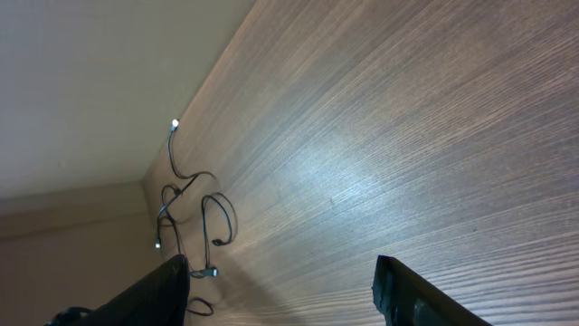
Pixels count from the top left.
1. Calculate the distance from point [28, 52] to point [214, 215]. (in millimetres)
451 mm
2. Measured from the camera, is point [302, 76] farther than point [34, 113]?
Nope
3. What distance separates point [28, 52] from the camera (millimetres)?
445 mm
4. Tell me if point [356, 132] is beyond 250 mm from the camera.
Yep
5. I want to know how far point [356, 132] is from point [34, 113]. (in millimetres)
601 mm
